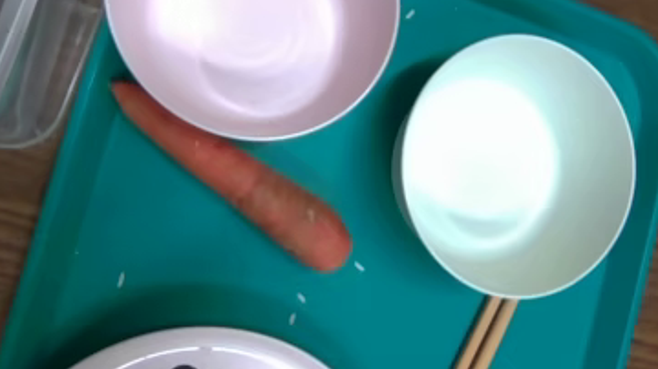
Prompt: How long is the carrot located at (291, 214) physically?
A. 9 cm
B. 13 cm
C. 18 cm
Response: B.

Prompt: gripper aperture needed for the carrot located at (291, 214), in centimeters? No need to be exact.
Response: 2 cm.

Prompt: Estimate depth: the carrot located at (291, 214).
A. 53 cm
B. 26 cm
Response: B.

